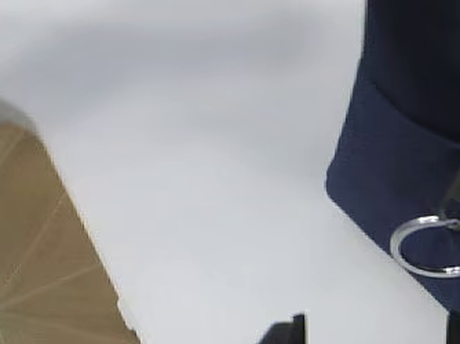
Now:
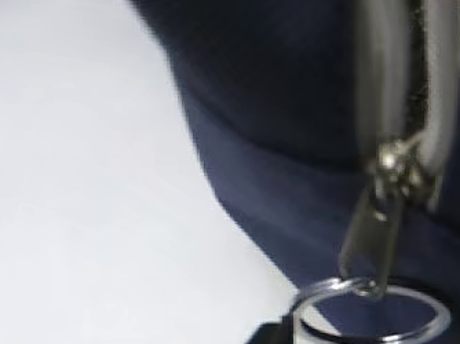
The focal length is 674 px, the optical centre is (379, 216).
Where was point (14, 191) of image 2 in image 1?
[150, 241]
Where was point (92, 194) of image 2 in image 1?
[210, 238]
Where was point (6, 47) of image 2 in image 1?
[116, 134]
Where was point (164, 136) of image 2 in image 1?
[255, 192]
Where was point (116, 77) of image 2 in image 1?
[208, 151]
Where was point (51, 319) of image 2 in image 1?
[200, 331]
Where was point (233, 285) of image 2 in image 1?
[330, 294]
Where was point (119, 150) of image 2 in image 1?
[223, 205]
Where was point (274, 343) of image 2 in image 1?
on the gripper
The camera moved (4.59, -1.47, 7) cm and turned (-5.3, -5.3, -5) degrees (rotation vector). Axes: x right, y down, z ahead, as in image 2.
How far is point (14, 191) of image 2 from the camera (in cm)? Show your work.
Same point in image 1: (150, 241)
Lens distortion: small
Without the rotation = (150, 241) rotated by (5.3, 5.3, 5) degrees = (219, 162)
Parallax in x = 219 - 14 = 205 px
Pixels from centre = 219 - 379 = -160 px
Depth = (focal length * move right - pixels from centre * move ahead) / parallax = (674 * 4.59 - (-160) * 7) / 205 = (3093.66 - (-1120)) / 205 = 4213.66 / 205 = 20.6 cm
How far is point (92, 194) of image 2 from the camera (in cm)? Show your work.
Same point in image 1: (210, 238)
Lens distortion: small
Without the rotation = (210, 238) rotated by (5.3, 5.3, 5) degrees = (276, 164)
Parallax in x = 276 - 92 = 184 px
Pixels from centre = 276 - 379 = -103 px
Depth = (focal length * move right - pixels from centre * move ahead) / parallax = (674 * 4.59 - (-103) * 7) / 184 = (3093.66 - (-721)) / 184 = 3814.66 / 184 = 20.7 cm
